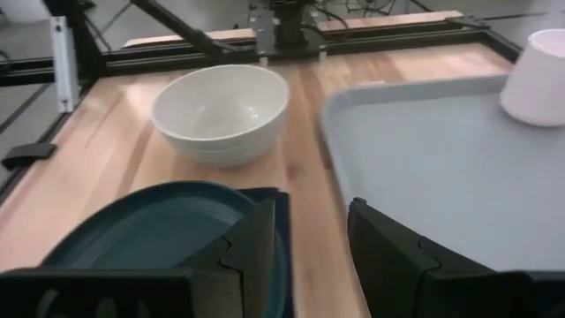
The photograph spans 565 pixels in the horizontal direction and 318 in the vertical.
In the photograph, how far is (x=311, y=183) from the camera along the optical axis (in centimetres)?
31.6

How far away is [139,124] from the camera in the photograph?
1.353 ft

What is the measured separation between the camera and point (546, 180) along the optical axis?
296 millimetres

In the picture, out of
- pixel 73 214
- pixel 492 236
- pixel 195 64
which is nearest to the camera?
pixel 492 236

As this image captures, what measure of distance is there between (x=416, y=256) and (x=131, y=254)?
24.9cm

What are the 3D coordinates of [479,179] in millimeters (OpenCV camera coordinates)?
(208, 20, 303)

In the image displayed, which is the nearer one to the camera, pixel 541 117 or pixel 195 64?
pixel 541 117

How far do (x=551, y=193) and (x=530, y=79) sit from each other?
13.6 centimetres

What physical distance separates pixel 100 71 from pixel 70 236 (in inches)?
15.23

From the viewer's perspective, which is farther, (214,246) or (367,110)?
(367,110)

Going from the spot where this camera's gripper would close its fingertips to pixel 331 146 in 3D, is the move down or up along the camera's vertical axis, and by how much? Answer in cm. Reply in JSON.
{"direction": "up", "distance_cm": 3.5}

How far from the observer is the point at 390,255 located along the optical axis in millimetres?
72

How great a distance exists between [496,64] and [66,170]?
65.9 centimetres

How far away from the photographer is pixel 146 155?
364 millimetres

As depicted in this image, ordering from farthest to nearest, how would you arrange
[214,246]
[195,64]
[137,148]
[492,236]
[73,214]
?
[195,64] > [137,148] > [73,214] > [492,236] > [214,246]

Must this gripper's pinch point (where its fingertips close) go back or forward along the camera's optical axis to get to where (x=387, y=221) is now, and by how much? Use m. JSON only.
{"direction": "back", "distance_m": 0.022}

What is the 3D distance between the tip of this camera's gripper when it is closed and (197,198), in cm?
18.6

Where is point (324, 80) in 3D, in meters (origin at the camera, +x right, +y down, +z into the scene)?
(0.067, -0.130, 0.471)

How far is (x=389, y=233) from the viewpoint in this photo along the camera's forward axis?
7.7 cm

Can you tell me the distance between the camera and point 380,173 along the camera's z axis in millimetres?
317

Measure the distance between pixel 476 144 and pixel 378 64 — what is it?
225 millimetres

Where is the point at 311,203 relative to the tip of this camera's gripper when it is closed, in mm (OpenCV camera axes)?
(18, 25, 187)

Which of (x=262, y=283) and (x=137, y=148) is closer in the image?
(x=262, y=283)

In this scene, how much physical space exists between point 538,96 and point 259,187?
1.104ft

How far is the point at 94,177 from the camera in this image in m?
0.339

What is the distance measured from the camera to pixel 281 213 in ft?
0.935

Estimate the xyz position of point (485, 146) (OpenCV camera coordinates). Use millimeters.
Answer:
(238, -17, 339)
